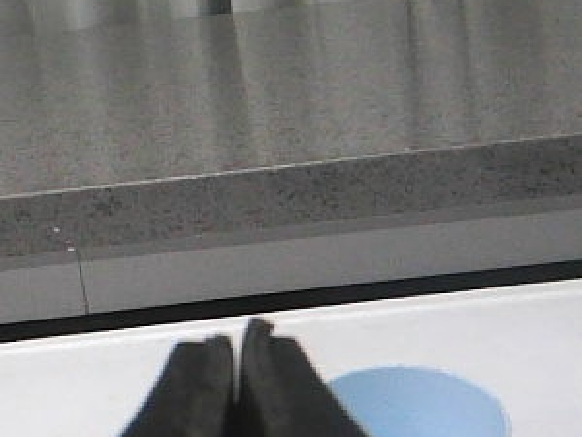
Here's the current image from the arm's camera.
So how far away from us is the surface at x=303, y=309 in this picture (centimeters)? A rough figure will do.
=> 61cm
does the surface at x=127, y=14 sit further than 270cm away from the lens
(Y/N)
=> N
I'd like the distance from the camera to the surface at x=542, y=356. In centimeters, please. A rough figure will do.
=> 53cm
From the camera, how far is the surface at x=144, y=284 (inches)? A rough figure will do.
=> 23in
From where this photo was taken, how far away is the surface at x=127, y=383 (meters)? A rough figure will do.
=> 0.53m
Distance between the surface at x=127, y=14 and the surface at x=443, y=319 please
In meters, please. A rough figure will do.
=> 0.73m
